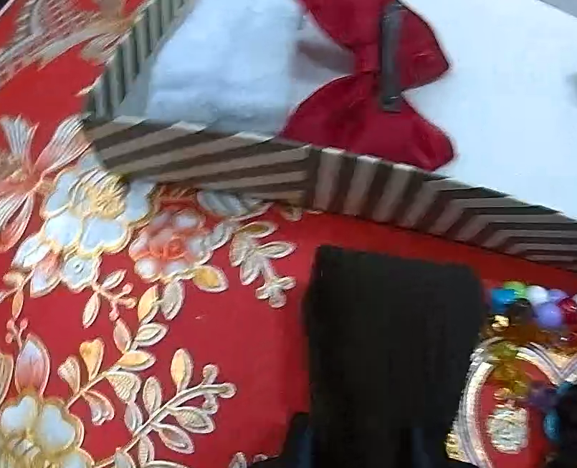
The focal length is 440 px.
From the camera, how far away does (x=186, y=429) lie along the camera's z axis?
0.409 feet

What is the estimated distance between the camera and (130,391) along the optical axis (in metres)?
0.130

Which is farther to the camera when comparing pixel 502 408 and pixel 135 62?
pixel 135 62

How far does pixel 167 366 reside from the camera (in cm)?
13.4

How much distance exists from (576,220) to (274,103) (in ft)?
0.340

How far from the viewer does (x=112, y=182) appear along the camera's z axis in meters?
0.166

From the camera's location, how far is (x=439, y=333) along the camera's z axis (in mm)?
109

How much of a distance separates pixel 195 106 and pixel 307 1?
0.242 ft

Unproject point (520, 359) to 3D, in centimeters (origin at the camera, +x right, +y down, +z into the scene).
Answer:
(8.1, 4.2, 13.4)

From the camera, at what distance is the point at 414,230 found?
0.501ft

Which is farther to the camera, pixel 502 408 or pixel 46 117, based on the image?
pixel 46 117

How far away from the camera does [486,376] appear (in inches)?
5.21

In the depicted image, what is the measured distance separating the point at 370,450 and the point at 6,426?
12.5 cm

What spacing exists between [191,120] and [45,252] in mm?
75

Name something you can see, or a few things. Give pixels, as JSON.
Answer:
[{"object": "black knitted band", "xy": [385, 357]}]

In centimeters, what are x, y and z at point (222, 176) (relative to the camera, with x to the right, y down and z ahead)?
(-2.2, -2.0, 14.8)

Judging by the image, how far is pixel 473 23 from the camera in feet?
0.725

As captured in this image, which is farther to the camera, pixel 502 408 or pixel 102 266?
pixel 102 266
